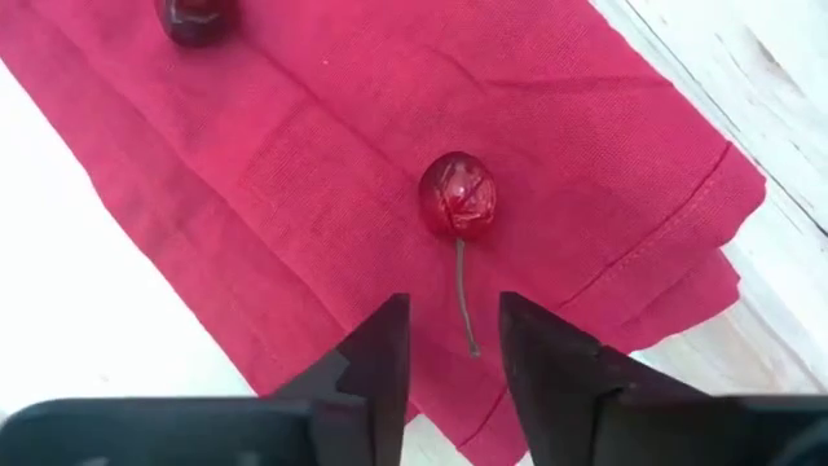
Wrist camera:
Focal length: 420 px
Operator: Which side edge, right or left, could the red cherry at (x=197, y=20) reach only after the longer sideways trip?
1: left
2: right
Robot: 2
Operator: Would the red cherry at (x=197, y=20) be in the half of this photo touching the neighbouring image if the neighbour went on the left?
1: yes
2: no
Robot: 1
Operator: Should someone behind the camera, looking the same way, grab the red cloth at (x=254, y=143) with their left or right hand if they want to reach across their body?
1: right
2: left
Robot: 1
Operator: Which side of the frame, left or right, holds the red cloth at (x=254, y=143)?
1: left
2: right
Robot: 1
